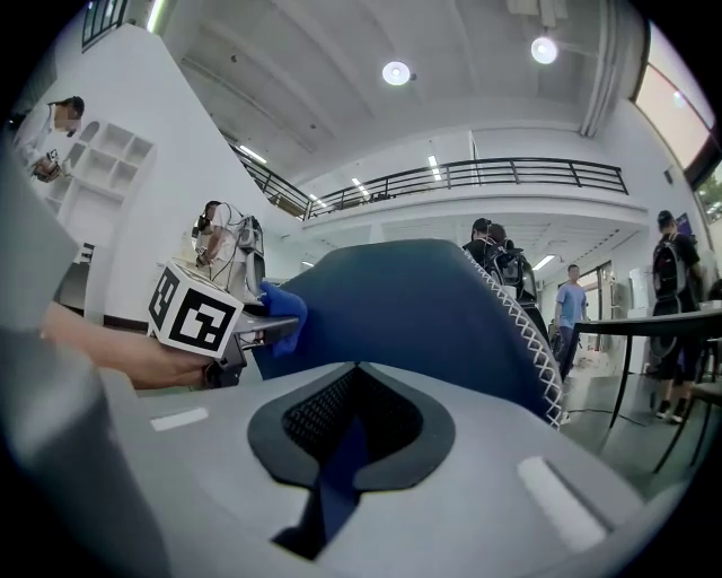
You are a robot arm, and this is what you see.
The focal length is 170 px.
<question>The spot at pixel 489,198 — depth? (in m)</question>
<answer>2.210 metres</answer>
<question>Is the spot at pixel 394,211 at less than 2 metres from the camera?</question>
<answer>No</answer>
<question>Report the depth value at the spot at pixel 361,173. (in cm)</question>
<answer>593.3 centimetres</answer>
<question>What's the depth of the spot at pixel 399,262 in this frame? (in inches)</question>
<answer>9.1 inches</answer>
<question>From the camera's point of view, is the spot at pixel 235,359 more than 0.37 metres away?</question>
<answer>No</answer>
